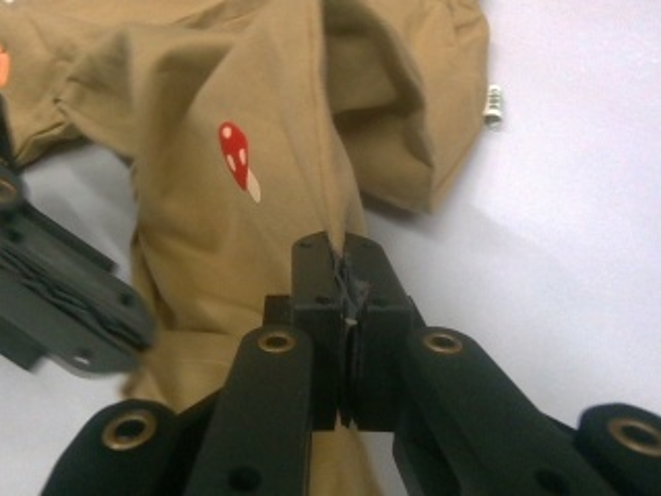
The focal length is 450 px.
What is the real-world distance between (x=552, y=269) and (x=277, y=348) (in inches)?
5.74

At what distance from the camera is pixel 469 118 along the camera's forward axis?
0.22 metres

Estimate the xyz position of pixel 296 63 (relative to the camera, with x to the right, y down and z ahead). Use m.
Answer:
(-0.009, -0.046, 0.110)

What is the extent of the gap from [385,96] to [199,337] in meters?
0.11

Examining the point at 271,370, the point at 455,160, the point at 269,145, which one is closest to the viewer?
the point at 271,370

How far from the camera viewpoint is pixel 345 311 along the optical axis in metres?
0.08

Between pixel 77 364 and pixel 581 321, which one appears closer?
pixel 77 364

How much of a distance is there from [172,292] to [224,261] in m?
0.02

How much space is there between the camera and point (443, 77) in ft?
0.76

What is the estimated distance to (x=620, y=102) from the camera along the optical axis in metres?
0.23

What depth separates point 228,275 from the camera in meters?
0.16

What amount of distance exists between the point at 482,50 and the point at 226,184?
179 millimetres

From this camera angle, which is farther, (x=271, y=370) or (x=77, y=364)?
(x=77, y=364)

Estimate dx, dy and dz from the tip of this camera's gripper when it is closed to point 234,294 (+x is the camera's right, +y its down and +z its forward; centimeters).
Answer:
(-3.2, 1.0, 4.3)

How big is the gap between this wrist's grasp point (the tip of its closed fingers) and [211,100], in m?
0.06

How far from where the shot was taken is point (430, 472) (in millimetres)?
65

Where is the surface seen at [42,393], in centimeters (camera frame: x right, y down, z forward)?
(-10.5, 5.3, 15.4)

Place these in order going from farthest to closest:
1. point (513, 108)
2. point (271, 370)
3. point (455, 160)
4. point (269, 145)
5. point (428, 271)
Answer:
point (513, 108) → point (455, 160) → point (428, 271) → point (269, 145) → point (271, 370)

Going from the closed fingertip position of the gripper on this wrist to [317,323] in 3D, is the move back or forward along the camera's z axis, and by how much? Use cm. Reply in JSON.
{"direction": "back", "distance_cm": 3.7}

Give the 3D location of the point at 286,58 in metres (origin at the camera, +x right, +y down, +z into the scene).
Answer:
(-0.011, -0.048, 0.113)

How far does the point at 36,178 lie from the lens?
0.704 ft

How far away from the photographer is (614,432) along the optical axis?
0.06m

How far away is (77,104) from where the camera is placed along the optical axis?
0.685ft

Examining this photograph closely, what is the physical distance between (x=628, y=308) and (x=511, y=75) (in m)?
0.14

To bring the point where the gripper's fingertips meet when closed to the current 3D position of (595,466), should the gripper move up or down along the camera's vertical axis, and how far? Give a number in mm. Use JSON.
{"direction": "down", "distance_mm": 19}

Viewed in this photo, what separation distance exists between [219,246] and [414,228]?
0.08m

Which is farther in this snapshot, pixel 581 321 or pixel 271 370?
pixel 581 321
